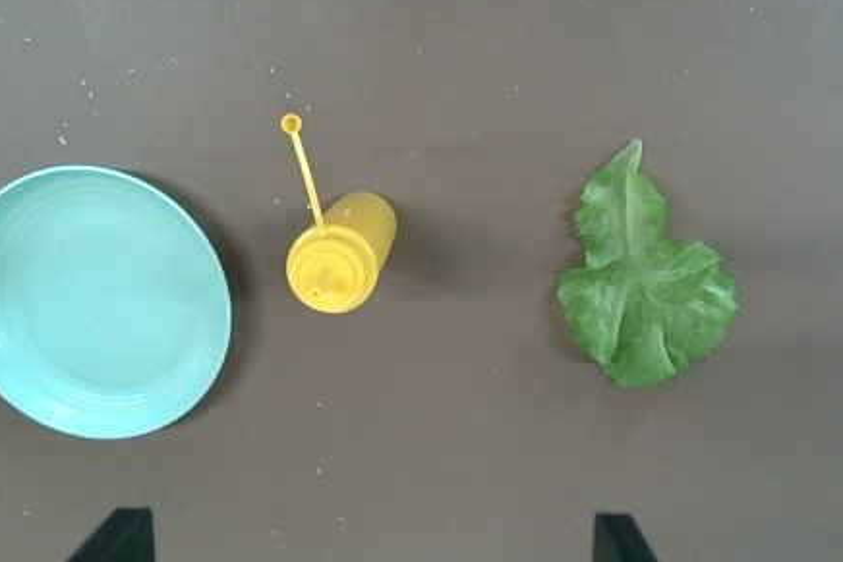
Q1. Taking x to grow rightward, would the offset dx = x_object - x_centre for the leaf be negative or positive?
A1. Positive.

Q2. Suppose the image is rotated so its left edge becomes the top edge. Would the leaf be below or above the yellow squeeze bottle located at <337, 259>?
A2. Below.

